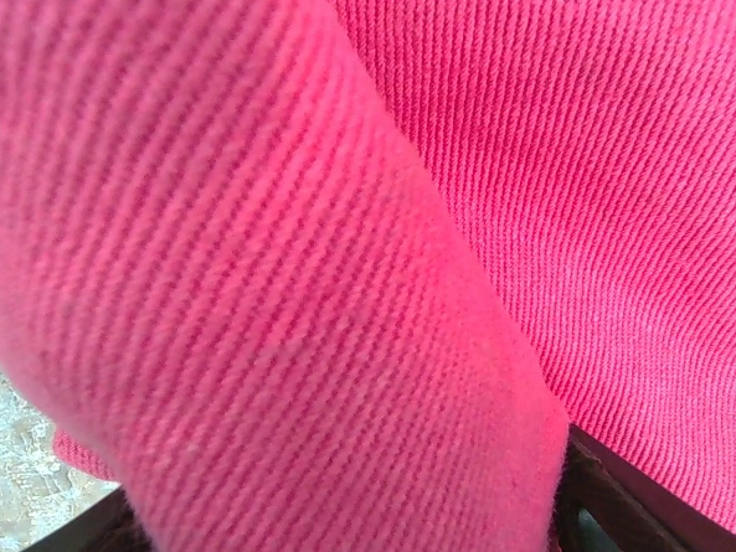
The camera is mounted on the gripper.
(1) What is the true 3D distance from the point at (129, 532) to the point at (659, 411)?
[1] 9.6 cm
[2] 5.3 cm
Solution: [1] 9.6 cm
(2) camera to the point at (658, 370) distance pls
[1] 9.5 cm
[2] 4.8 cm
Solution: [1] 9.5 cm
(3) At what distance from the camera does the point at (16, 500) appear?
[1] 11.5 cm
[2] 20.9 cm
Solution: [1] 11.5 cm
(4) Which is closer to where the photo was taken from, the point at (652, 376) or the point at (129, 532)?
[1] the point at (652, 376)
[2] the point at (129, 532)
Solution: [2] the point at (129, 532)
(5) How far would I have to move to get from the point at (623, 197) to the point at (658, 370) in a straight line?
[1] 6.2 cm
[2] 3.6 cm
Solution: [2] 3.6 cm
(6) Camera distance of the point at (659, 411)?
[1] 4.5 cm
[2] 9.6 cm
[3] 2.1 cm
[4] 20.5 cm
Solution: [2] 9.6 cm
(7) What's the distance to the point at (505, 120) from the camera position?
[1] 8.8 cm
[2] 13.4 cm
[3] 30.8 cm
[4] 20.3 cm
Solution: [1] 8.8 cm
